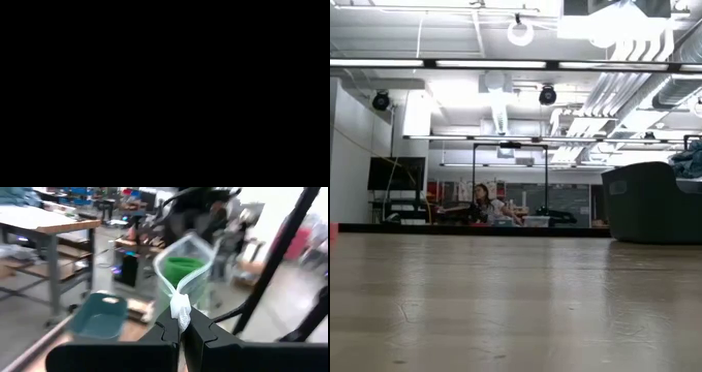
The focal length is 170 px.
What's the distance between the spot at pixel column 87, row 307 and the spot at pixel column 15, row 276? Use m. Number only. 2.40
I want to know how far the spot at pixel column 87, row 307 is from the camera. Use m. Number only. 0.74
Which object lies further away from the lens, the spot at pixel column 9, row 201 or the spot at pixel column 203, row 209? spot at pixel column 9, row 201
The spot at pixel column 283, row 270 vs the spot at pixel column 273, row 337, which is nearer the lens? spot at pixel column 273, row 337
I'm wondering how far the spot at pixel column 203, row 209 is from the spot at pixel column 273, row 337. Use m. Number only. 2.83
